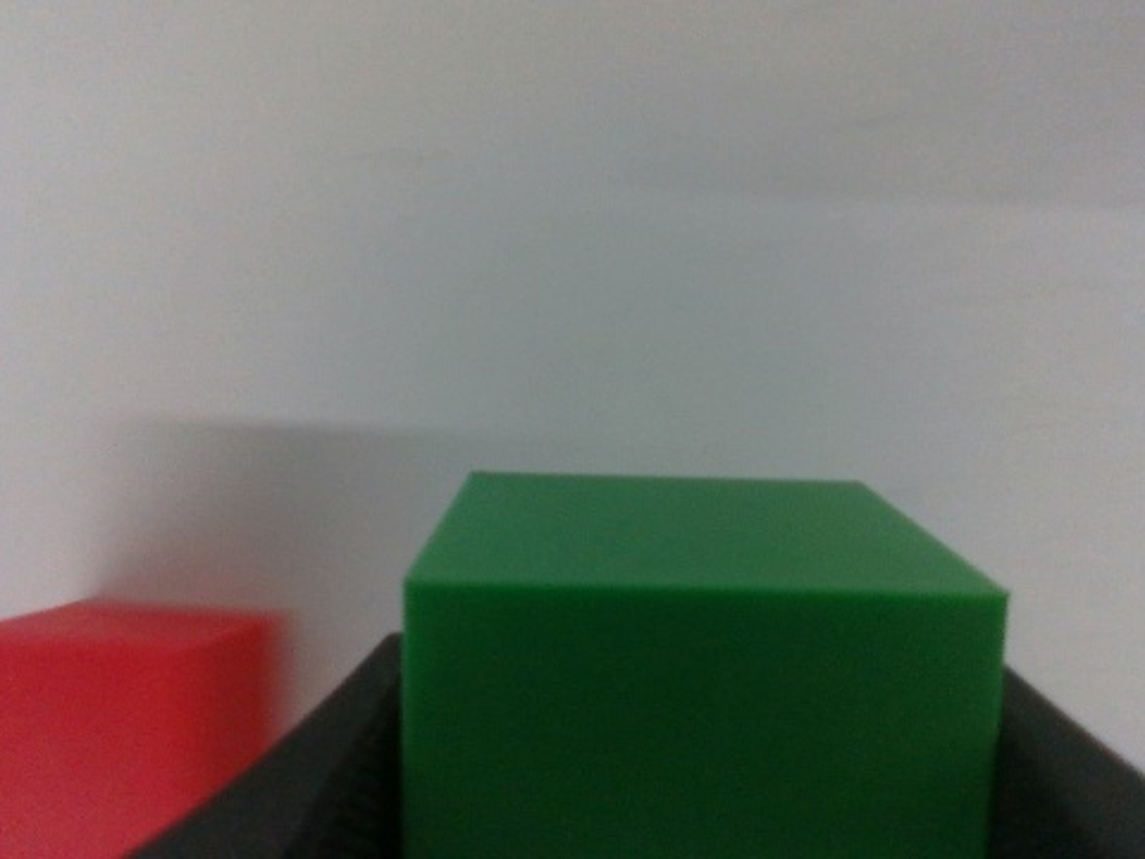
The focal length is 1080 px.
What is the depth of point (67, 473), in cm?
25.6
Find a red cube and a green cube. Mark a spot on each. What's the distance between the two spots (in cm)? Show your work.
Red cube: at (120, 693), depth ~ 19.3 cm
Green cube: at (702, 647), depth ~ 10.9 cm
Offset in the image plane ~ 10.0 cm
Depth offset = 19.3 - 10.9 = 8.4 cm
Straight-line distance = sqrt(offset in the image plane**2 + depth offset**2) = sqrt(10.0**2 + 8.4**2) = 13.1 cm
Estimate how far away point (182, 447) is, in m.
0.256
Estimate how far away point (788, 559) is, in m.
0.129
